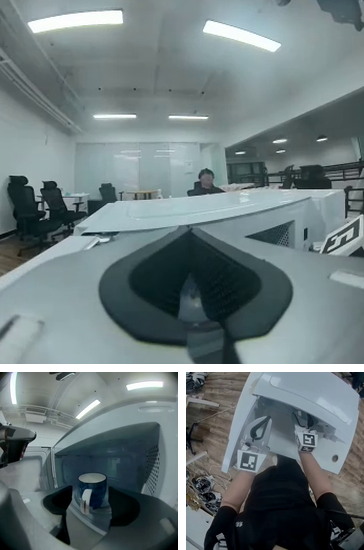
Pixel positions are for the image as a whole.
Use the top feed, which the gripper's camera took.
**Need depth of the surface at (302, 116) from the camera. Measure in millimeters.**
~2728 mm.

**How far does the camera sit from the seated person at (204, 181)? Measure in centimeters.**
~231.3 cm.

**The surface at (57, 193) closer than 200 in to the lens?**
Yes.

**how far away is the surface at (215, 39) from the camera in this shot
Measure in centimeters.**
~243.6 cm.

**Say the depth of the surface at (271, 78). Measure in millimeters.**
~3138 mm.

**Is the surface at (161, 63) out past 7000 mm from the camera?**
No.

